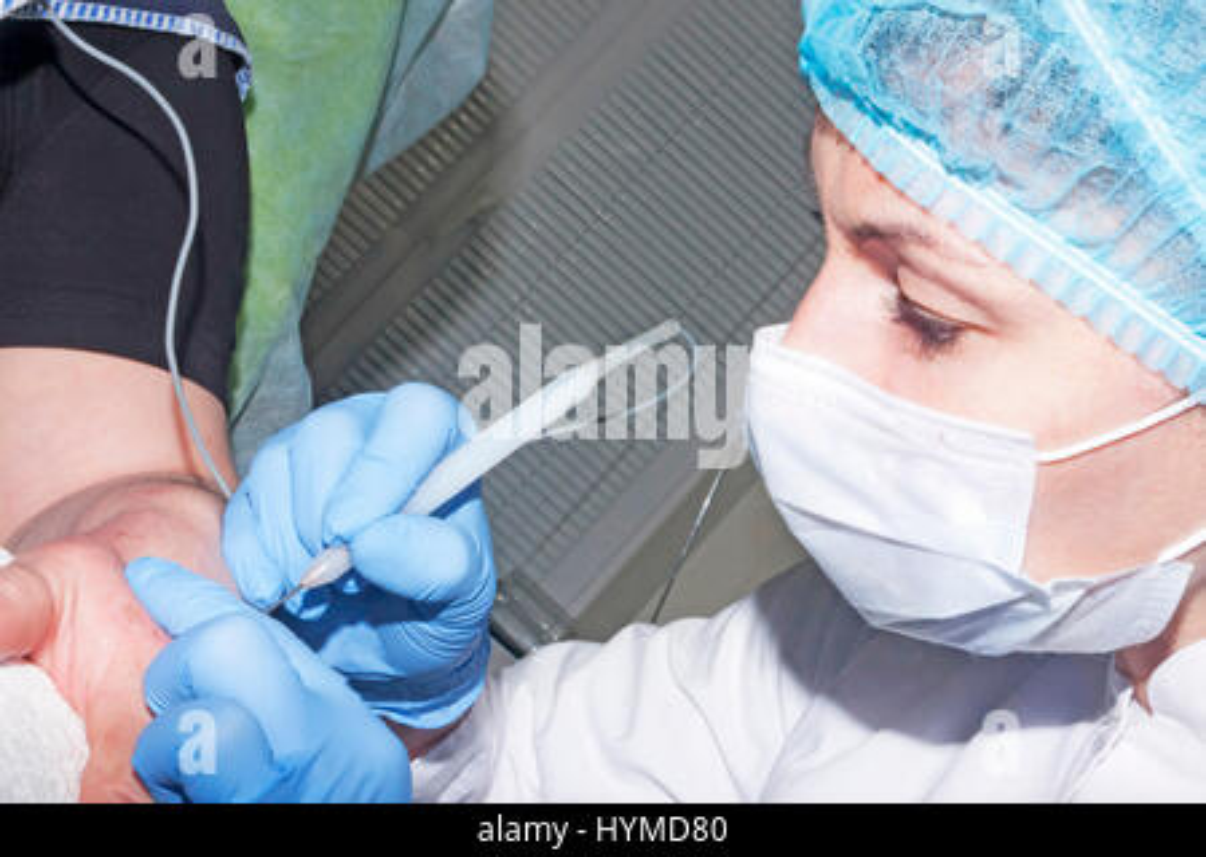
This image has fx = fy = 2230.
Need depth of the blue latex glove at <392, 550> from the camera. Tell me briefly.

Approximately 716 millimetres.

Before the grasp: does the blue latex glove at <392, 550> fit within a 100 millimetres grip aperture? Write 1 for yes and 0 for no.

1

